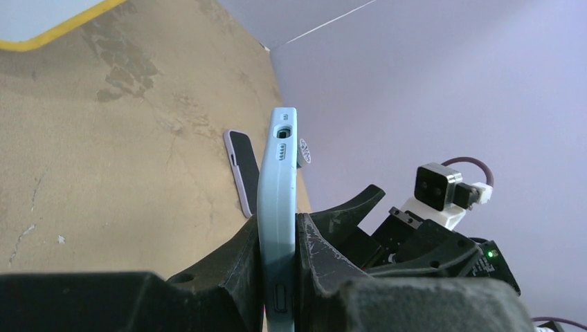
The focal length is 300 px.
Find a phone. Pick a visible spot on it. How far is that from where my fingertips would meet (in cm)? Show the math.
Where the fingertips would meet: at (282, 219), depth ~ 14.8 cm
Phone: at (277, 185), depth ~ 9.3 cm
Forward = object depth - fingertip depth = 9.3 - 14.8 = -5.5 cm
Right of the fingertips ~ 0.2 cm
Down from the fingertips ~ -2.0 cm
Total distance = sqrt(forward**2 + right**2 + down**2) = sqrt((-5.5)**2 + 0.2**2 + (-2.0)**2) = 5.9 cm
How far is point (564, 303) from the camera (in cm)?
62.3
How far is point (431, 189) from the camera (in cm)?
31.1
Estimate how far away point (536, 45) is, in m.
0.67
